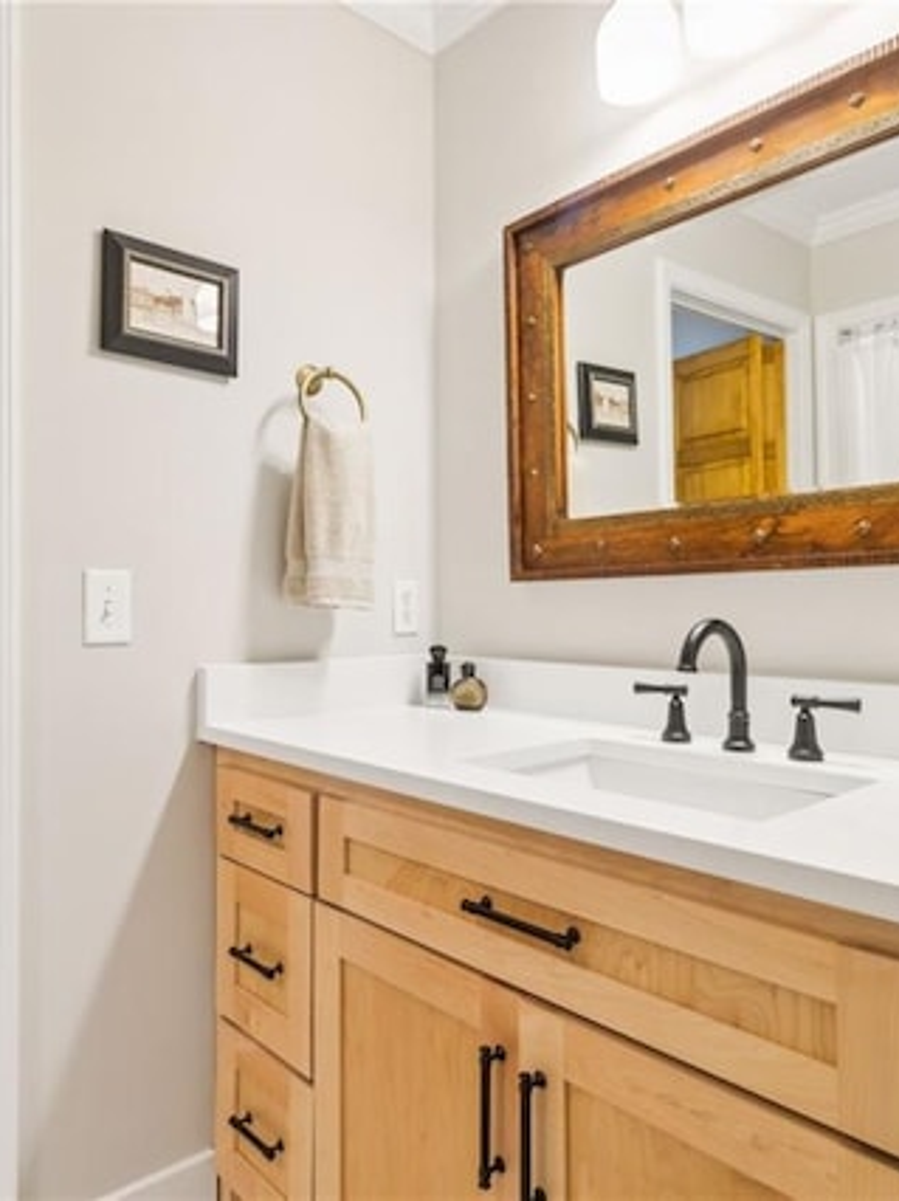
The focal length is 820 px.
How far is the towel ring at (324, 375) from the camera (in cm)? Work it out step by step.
Endpoints: (294, 387), (364, 397)
Physical span ~ 14.1 cm
Span in pixels = sqrt((364 - 294)**2 + (397 - 387)**2) = 71 px
Distance from the camera = focal length * physical span / span in pixels = 820 * 14.1 / 71 = 162.8 cm
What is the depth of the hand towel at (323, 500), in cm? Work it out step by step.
Endpoints: (334, 422), (326, 607)
Physical span ~ 34.9 cm
Span in pixels = sqrt((334 - 326)**2 + (607 - 422)**2) = 185 px
Distance from the camera = focal length * physical span / span in pixels = 820 * 34.9 / 185 = 154.7 cm
